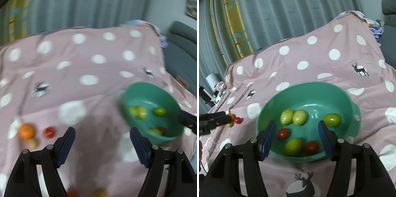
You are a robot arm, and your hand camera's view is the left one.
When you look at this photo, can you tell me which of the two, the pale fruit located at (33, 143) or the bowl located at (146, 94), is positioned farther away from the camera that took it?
the bowl
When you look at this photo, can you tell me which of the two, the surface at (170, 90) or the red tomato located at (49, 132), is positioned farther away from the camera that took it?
the surface at (170, 90)
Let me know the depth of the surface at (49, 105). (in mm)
around 259 mm
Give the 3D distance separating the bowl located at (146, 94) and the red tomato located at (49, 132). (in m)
around 0.322 m
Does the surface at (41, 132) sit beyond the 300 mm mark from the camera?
no
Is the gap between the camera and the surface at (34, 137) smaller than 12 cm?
no
